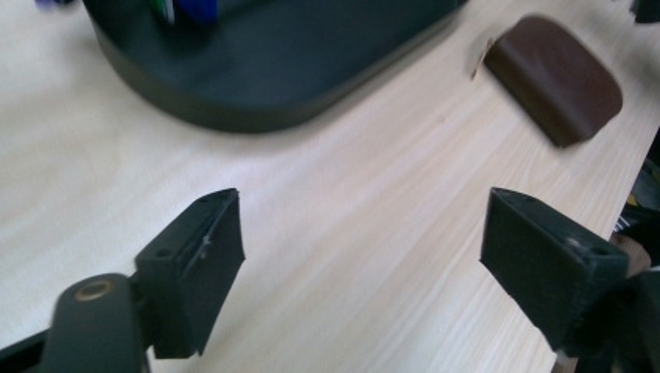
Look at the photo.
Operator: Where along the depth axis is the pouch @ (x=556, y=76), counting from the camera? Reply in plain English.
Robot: Measured from the camera, the pouch @ (x=556, y=76) is 25.3 centimetres away.
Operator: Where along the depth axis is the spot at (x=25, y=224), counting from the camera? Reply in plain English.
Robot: Measured from the camera, the spot at (x=25, y=224) is 13.9 centimetres away.
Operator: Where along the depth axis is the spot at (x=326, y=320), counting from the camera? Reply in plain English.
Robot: Measured from the camera, the spot at (x=326, y=320) is 16.5 centimetres away.
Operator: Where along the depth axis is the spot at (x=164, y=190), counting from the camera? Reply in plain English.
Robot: Measured from the camera, the spot at (x=164, y=190) is 16.2 centimetres away.
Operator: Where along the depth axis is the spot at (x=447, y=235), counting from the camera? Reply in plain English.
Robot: Measured from the camera, the spot at (x=447, y=235) is 20.5 centimetres away.
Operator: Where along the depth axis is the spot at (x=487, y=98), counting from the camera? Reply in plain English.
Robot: Measured from the camera, the spot at (x=487, y=98) is 26.1 centimetres away.
